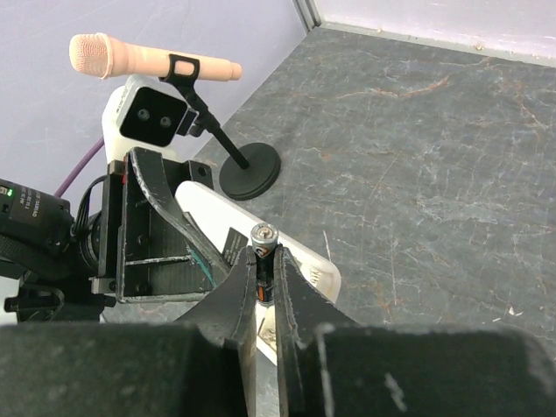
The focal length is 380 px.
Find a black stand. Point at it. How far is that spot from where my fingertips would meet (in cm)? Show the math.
Where the fingertips would meet: at (266, 255), depth ≈ 14.9 cm
Black stand: at (249, 170), depth ≈ 64.5 cm
Forward = object depth - fingertip depth = 64.5 - 14.9 = 49.6 cm
Right of the fingertips ≈ -3.3 cm
Down from the fingertips ≈ -8.6 cm
Distance = √(forward² + right² + down²) = √(49.6² + (-3.3)² + (-8.6)²) = 50.4 cm
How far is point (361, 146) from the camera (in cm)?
58.7
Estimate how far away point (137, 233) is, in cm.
24.1
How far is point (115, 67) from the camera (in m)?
0.430
